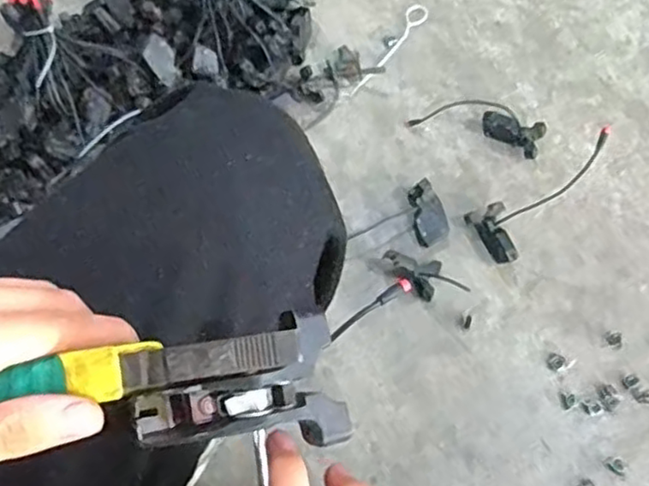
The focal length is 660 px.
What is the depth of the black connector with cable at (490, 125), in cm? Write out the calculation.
Endpoints: (407, 121), (536, 156)
Physical span ~ 17.7 cm
Apparent span = sqrt((536 - 407)**2 + (156 - 121)**2) = 134 px
Depth = focal length * physical span / apparent span = 660 * 17.7 / 134 = 87.2 cm
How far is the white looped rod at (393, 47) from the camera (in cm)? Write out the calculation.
Endpoints: (426, 7), (346, 96)
Physical span ~ 16.8 cm
Apparent span = sqrt((426 - 346)**2 + (96 - 7)**2) = 120 px
Depth = focal length * physical span / apparent span = 660 * 16.8 / 120 = 92.4 cm
